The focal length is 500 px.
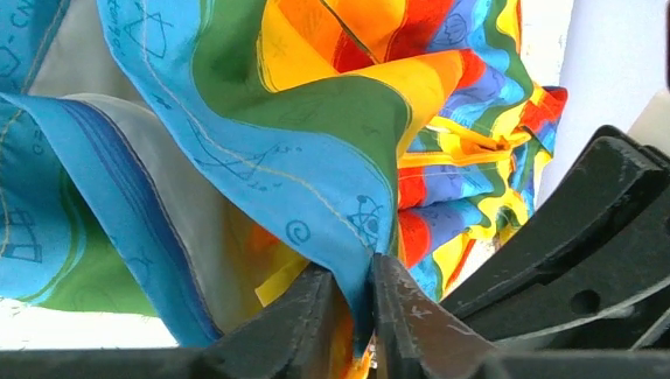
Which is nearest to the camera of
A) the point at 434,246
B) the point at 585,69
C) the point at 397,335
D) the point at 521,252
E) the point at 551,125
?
the point at 397,335

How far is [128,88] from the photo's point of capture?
7.12 inches

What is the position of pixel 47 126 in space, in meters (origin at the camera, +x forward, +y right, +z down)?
(0.132, -0.073, -0.016)

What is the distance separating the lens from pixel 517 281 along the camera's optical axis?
0.15 meters

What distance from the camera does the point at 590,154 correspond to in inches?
6.33

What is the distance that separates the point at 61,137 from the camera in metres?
0.14

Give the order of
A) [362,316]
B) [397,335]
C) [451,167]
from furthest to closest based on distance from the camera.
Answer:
[451,167]
[362,316]
[397,335]

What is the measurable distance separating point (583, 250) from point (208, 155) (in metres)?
0.12

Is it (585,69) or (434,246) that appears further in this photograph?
(585,69)

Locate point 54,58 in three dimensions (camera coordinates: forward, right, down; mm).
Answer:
(160, -86, -40)

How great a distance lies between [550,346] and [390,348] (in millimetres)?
101

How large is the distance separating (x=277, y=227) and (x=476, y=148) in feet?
1.19

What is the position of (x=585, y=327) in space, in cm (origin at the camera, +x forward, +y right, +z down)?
(15.9, 8.3, 4.5)

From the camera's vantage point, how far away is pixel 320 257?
132 millimetres

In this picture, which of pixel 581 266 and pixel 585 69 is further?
pixel 585 69

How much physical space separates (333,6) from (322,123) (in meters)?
0.12

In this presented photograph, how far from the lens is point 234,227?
182 mm

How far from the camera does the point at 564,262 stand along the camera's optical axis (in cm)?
15.5

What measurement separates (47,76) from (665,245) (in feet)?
0.62

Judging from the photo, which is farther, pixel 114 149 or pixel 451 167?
pixel 451 167

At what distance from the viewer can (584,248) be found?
15.4 centimetres

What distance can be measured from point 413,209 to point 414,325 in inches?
10.22

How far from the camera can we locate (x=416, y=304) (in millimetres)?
98
